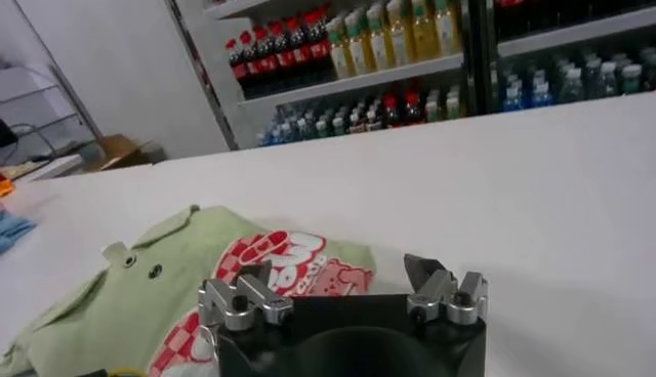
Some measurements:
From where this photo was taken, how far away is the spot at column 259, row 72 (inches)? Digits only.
52.8
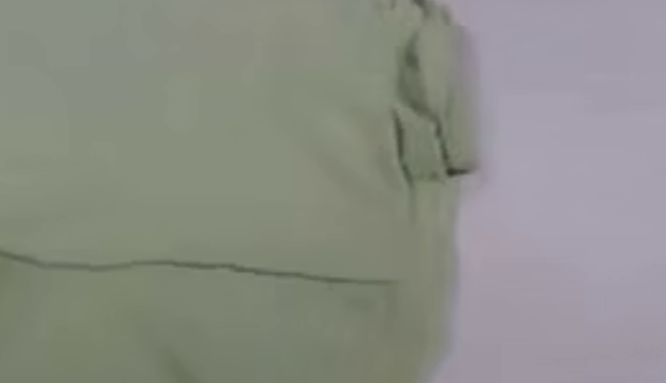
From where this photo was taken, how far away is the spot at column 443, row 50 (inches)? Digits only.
20.0
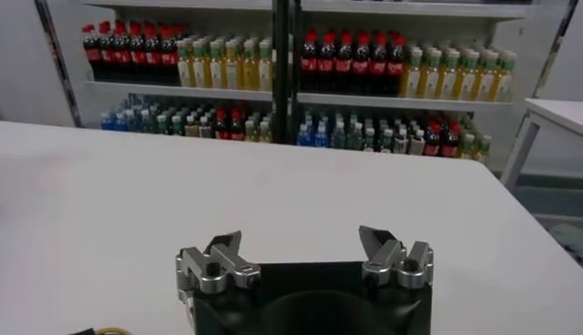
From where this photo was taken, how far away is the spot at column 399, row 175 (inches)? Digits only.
22.1
